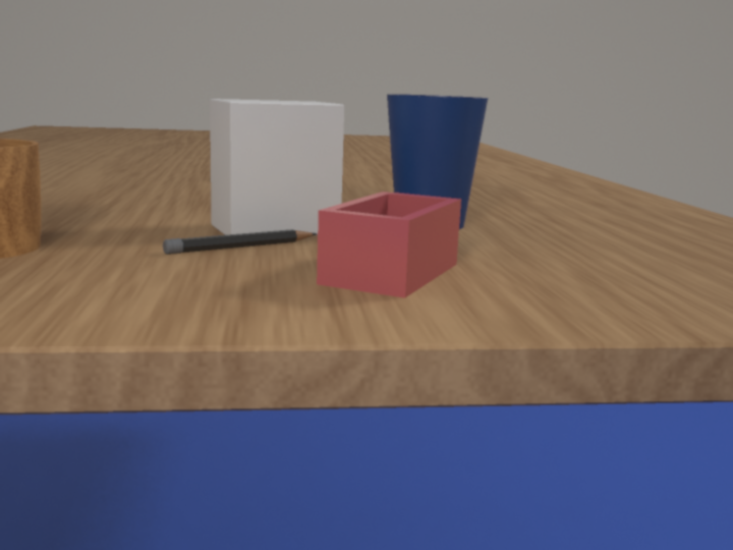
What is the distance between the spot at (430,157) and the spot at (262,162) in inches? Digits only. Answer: 5
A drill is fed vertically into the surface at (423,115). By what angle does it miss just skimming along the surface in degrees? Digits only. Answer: 7
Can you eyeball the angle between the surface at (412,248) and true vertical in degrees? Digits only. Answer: 0
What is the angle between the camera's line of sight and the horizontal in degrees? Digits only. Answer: 14
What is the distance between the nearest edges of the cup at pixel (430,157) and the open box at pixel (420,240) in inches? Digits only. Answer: 4
